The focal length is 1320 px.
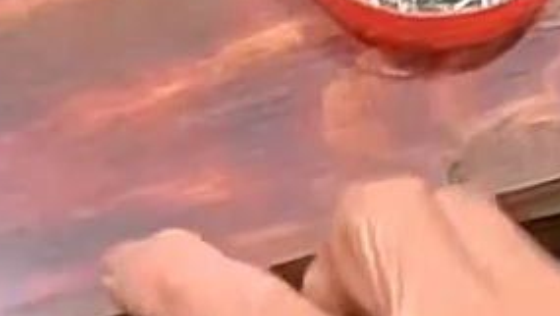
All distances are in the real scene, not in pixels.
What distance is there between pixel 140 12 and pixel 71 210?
0.07 meters

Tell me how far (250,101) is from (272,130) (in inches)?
0.50

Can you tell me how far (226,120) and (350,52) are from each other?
42mm

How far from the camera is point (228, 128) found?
368 mm

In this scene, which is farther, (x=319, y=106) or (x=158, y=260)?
(x=319, y=106)

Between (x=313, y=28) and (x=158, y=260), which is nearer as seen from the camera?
(x=158, y=260)

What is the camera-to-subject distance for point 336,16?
38.8cm

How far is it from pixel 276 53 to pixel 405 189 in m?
0.13

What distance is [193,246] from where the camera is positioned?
258 millimetres

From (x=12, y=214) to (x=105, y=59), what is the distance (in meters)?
0.06

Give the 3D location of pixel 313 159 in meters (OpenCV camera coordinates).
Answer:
(0.009, 0.001, 0.358)

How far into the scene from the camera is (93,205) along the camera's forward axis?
1.167ft

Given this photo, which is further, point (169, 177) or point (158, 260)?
point (169, 177)

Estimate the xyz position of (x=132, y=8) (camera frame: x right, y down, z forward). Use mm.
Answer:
(-44, -45, 396)

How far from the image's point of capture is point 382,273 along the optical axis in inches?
9.82

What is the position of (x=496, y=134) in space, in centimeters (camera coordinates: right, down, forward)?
(6.0, -0.6, 36.2)

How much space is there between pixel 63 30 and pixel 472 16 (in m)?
0.12

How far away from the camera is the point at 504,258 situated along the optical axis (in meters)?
0.25

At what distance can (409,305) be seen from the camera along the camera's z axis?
24.2 cm

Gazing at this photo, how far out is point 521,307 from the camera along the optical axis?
0.24 meters

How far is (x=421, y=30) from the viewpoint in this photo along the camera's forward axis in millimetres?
382
